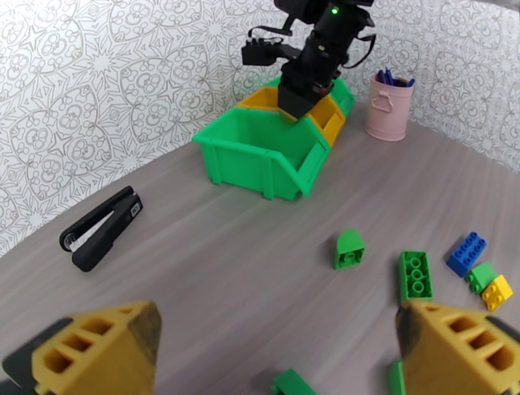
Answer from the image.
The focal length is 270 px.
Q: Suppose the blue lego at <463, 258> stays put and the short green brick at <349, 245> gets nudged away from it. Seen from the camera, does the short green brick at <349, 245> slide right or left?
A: Left.
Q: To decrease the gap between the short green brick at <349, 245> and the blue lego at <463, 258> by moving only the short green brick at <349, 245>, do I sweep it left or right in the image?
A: Right.
